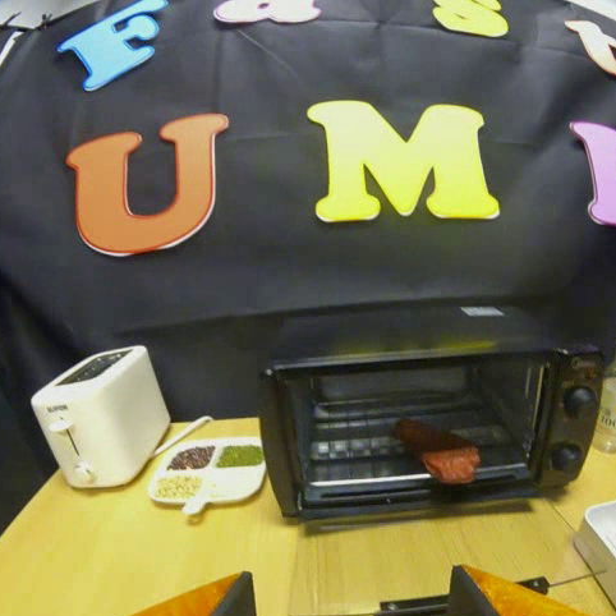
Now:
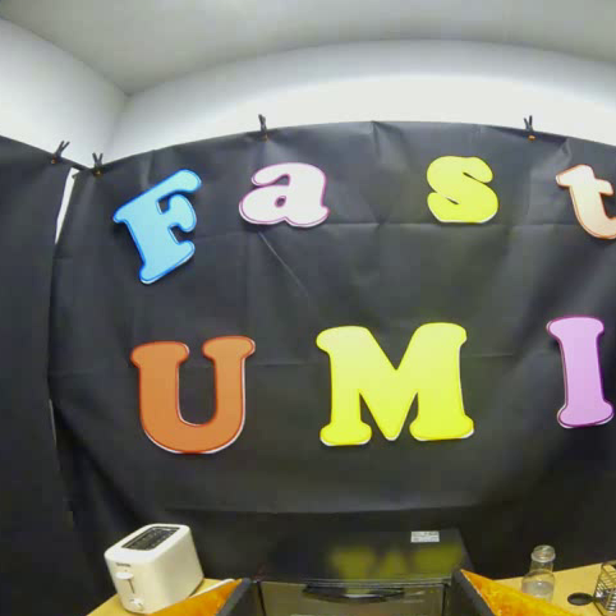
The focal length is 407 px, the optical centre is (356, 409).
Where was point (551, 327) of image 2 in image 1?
[574, 127]
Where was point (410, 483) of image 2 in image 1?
[429, 269]
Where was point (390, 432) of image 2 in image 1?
[403, 206]
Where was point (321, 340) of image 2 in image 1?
[313, 113]
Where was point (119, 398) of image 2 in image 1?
[50, 209]
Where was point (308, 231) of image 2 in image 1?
[296, 26]
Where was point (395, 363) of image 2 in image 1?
[405, 136]
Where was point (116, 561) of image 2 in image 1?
[48, 406]
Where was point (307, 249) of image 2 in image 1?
[295, 39]
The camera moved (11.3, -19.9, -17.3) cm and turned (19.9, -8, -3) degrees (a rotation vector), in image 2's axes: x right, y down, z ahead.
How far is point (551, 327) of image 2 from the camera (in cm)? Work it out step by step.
Same point in image 1: (574, 127)
Lens distortion: too large to triangulate
Depth ≈ 85.4 cm
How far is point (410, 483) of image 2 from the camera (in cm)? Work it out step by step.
Same point in image 1: (429, 269)
Lens distortion: too large to triangulate
Depth ≈ 88.4 cm
